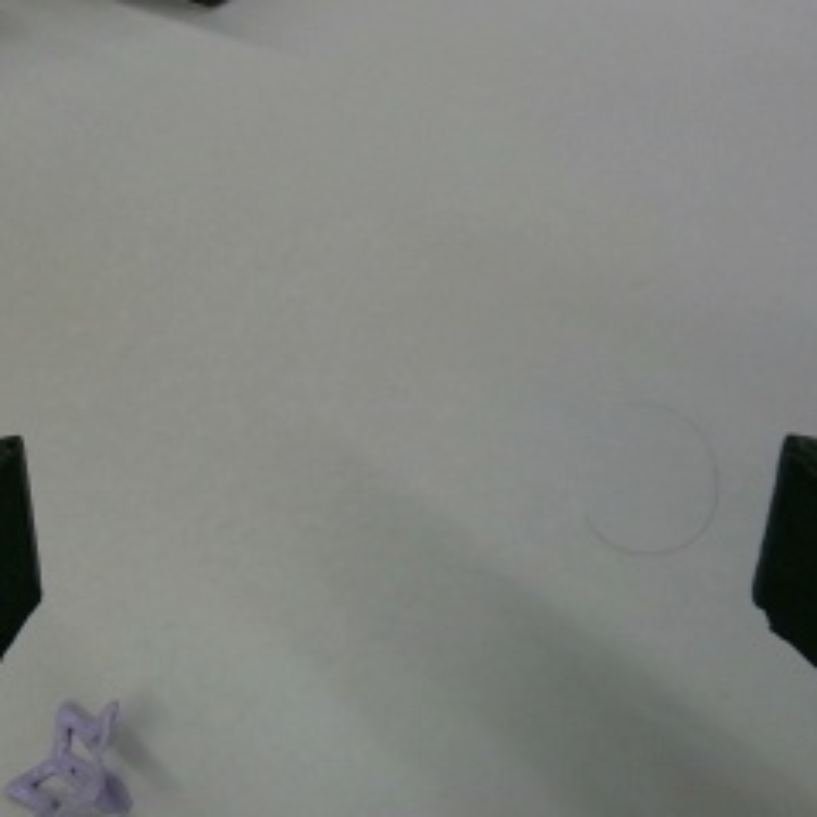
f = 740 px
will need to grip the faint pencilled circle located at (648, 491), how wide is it 2.6 cm
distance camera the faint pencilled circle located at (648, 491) 15.7 cm
